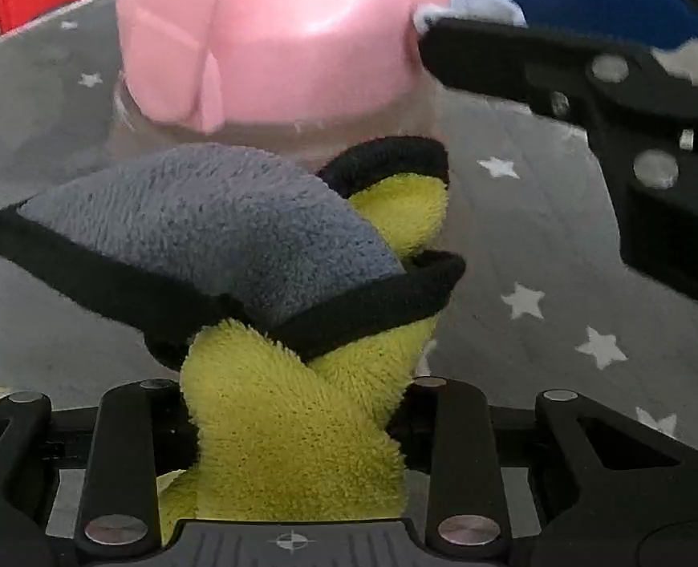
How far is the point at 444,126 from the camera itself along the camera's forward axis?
1.280 feet

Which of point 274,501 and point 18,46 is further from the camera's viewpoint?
point 18,46

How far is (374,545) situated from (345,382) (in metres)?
0.038

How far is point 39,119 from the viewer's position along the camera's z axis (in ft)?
1.204

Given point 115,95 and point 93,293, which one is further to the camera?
point 115,95

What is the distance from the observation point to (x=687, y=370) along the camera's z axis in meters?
0.270

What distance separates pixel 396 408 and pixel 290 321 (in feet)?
0.081

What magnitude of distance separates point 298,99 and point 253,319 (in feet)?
0.204

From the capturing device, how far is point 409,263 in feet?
0.373

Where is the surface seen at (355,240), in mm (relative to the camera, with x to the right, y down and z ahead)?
(1, -7, 103)

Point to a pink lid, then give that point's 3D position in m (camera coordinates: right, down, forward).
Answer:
[288,8], at (-0.013, -0.062, 0.126)

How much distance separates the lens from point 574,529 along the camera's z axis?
66mm

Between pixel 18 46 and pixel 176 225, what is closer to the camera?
pixel 176 225

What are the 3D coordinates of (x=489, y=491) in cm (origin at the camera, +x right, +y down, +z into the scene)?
(1.9, 2.8, 7.5)

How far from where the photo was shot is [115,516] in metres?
0.067

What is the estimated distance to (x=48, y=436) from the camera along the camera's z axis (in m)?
0.085

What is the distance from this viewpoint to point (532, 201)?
1.133 ft

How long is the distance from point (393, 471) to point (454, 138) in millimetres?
317
